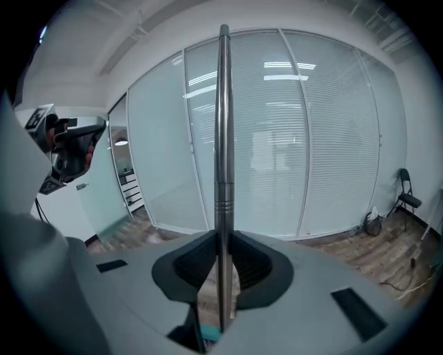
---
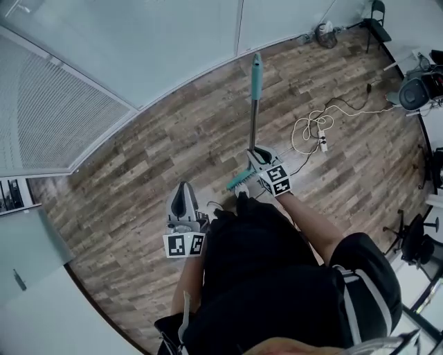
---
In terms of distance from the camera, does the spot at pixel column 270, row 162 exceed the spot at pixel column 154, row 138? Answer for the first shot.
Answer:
no
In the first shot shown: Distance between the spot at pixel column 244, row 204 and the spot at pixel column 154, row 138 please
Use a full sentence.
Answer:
The distance from the spot at pixel column 244, row 204 to the spot at pixel column 154, row 138 is 1264 mm.
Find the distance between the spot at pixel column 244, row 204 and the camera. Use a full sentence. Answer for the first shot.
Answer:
The camera is separated from the spot at pixel column 244, row 204 by 1015 mm.
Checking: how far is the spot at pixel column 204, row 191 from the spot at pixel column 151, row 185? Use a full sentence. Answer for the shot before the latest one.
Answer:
As the crow flies, the spot at pixel column 204, row 191 to the spot at pixel column 151, row 185 is 807 mm.
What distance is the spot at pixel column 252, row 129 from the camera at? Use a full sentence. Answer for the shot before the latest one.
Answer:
The range from the camera to the spot at pixel column 252, row 129 is 806 mm.
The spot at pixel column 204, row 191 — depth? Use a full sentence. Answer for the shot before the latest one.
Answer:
Relative to the camera, the spot at pixel column 204, row 191 sits at a depth of 1079 mm.
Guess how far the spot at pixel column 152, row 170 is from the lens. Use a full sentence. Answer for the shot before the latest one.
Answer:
The camera sees the spot at pixel column 152, row 170 at a depth of 1182 mm.
